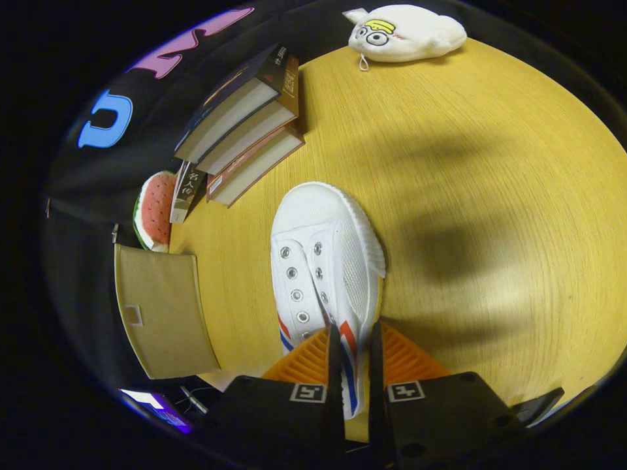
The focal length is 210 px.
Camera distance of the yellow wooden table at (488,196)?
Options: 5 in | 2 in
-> 5 in
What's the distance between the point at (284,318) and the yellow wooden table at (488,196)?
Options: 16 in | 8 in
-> 8 in
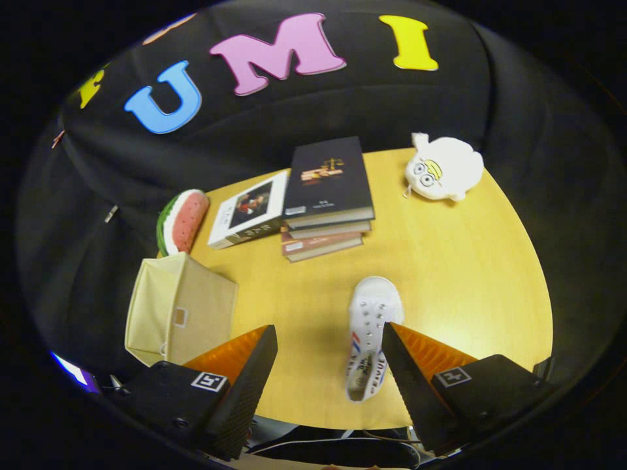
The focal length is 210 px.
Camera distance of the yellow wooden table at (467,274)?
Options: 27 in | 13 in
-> 13 in
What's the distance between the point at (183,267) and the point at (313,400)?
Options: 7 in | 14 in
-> 14 in
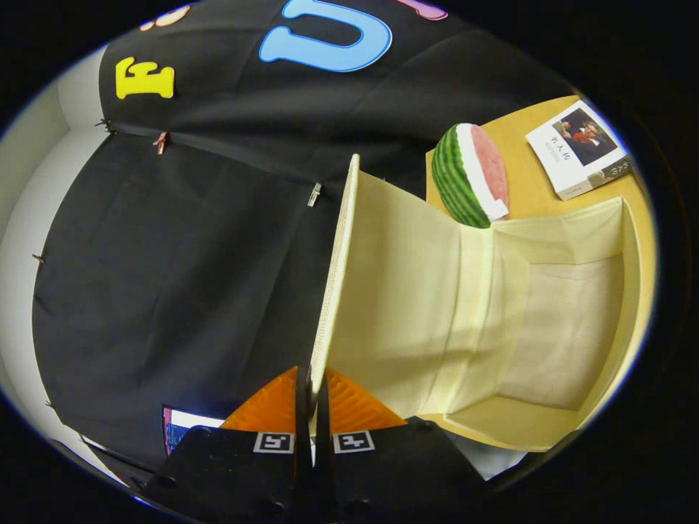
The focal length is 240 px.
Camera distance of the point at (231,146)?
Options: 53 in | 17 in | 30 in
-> 30 in
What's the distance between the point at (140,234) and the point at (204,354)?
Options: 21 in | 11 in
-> 21 in
